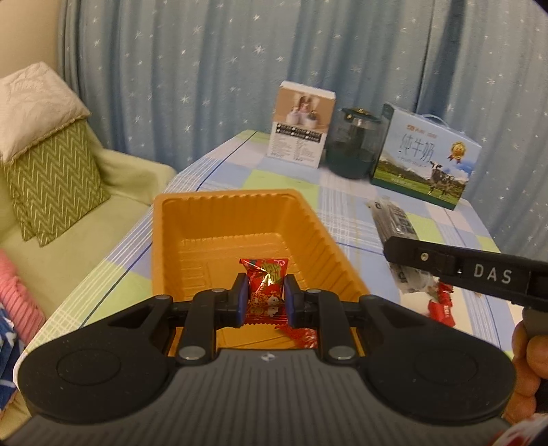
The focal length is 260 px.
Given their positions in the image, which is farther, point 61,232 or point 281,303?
point 61,232

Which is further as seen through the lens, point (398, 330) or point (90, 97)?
point (90, 97)

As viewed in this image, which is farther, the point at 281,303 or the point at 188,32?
the point at 188,32

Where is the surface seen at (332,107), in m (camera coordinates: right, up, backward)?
(0.149, 0.253, -0.540)

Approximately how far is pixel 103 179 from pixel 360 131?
101.2 cm

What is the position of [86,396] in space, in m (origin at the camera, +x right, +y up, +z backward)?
(-0.041, -0.040, -0.036)

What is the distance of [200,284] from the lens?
0.305 metres

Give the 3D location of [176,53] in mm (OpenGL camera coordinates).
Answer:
(-322, 584, -730)

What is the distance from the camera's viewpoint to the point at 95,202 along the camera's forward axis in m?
0.847

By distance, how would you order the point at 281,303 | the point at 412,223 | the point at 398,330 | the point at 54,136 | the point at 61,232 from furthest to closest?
the point at 61,232
the point at 54,136
the point at 412,223
the point at 281,303
the point at 398,330

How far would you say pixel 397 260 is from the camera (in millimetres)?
153

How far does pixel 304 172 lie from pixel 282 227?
245 mm

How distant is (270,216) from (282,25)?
24.70 inches

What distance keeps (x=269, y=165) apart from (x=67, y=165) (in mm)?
747

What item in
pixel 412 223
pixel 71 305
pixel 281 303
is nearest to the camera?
pixel 281 303

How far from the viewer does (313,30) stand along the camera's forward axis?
614 mm

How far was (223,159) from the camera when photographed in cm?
58.8

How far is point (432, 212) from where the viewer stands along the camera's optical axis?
1.817 feet

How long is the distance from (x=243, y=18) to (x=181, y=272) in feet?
2.540

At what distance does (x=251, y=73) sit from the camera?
73.7 cm

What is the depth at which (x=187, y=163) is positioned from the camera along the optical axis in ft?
3.222

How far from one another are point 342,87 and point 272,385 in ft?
2.855

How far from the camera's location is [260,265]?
15.3 centimetres
